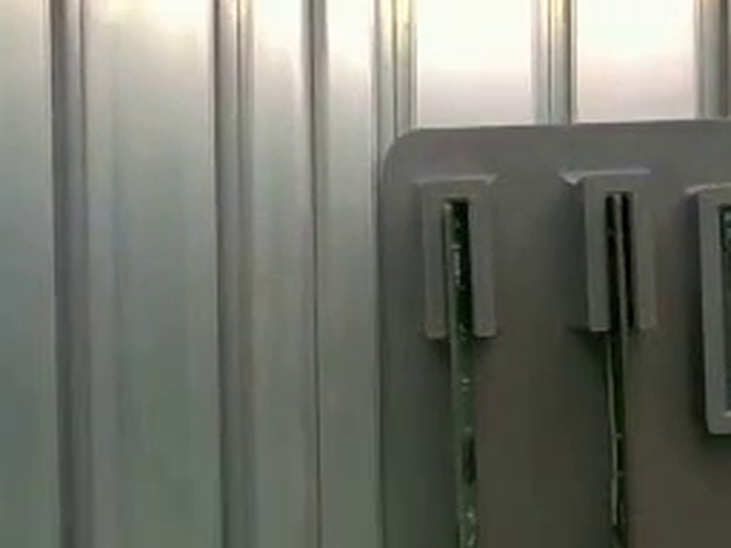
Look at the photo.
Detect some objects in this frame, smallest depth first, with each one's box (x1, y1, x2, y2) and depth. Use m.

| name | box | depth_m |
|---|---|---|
| gray plastic holder | [568, 168, 657, 334] | 0.250 |
| gray plastic holder | [417, 177, 497, 340] | 0.251 |

